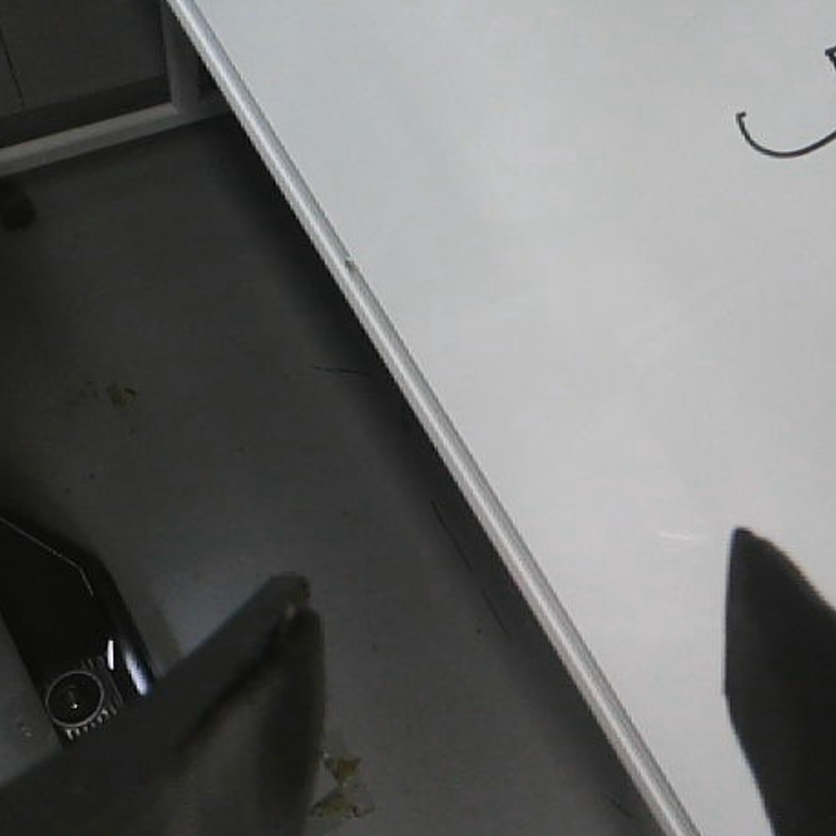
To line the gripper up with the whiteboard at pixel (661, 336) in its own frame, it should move 63mm to the right and 51mm down.
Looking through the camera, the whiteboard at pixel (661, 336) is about 412mm away.
